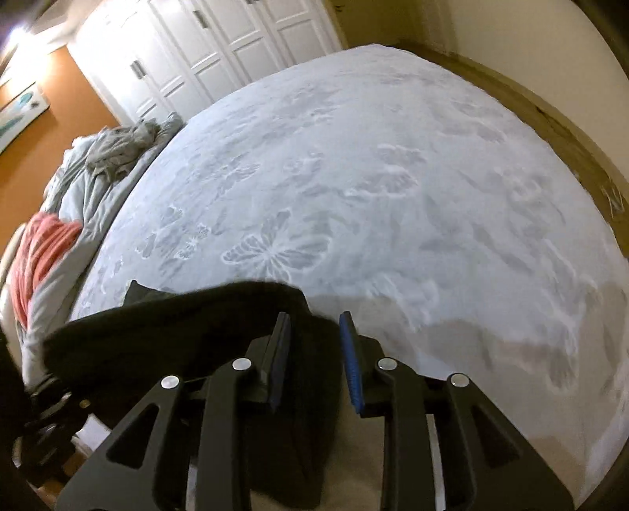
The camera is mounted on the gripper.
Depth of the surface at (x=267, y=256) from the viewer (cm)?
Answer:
27 cm
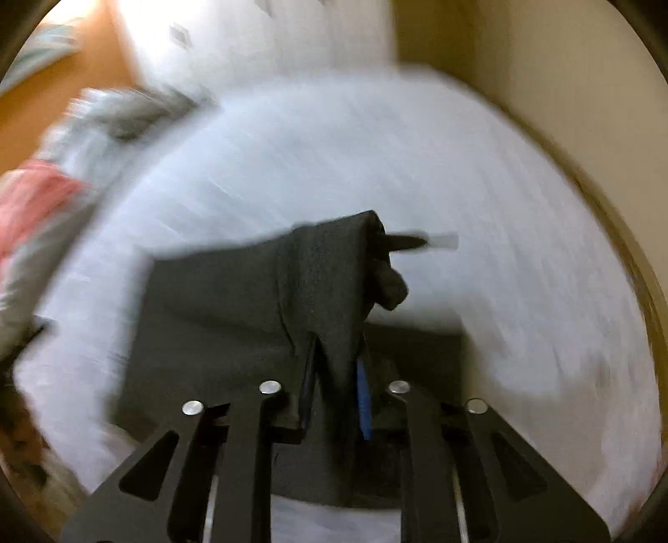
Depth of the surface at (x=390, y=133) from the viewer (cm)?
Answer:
48 cm
